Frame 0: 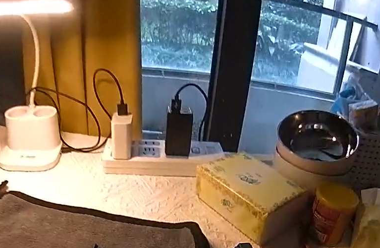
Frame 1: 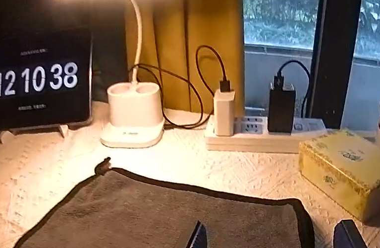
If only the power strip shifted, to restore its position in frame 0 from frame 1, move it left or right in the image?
Left.
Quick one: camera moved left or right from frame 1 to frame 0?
Right.
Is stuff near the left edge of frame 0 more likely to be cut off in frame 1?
No.
